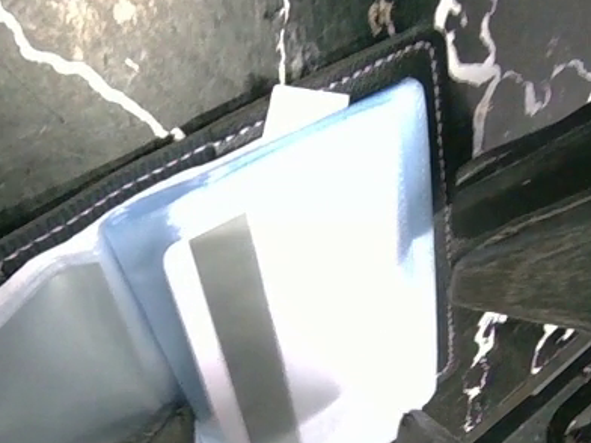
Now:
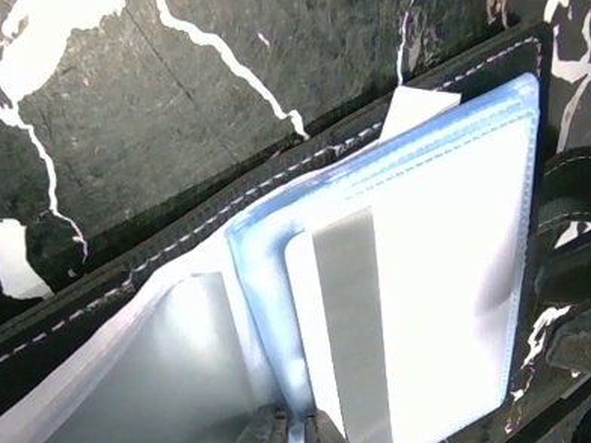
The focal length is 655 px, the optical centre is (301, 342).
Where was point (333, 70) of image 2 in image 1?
[211, 88]
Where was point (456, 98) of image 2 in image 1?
[343, 99]
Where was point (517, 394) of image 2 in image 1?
[473, 391]
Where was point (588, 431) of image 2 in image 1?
[560, 426]
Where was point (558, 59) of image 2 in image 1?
[458, 63]
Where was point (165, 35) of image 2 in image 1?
[28, 67]
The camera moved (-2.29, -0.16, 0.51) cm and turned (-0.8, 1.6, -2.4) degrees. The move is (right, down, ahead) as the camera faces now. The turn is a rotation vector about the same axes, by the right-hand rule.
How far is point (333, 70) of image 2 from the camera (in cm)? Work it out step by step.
Same point in image 1: (211, 88)
Lens distortion: small
Without the rotation = (211, 88) rotated by (0.8, -1.6, 2.4) degrees = (203, 72)
Shift in x = 203 - 333 = -130 px
Pixels from centre = 203 - 301 = -98 px
Depth = (focal length * move right - pixels from centre * move ahead) / shift = (655 * (-2.29) - (-98) * 0.51) / (-130) = (-1499.95 - (-49.98)) / (-130) = -1449.97 / (-130) = 11.2 cm
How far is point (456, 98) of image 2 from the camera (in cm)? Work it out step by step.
Same point in image 1: (343, 99)
Lens distortion: small
Without the rotation = (343, 99) rotated by (0.8, -1.6, 2.4) degrees = (335, 91)
Shift in x = 335 - 456 = -121 px
Pixels from centre = 335 - 301 = 34 px
Depth = (focal length * move right - pixels from centre * move ahead) / shift = (655 * (-2.29) - 34 * 0.51) / (-121) = (-1499.95 - 17.34) / (-121) = -1517.29 / (-121) = 12.5 cm
